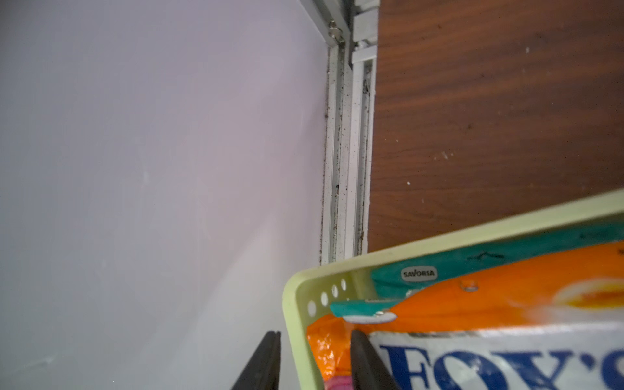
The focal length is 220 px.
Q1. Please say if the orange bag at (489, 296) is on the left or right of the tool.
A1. I'd say right.

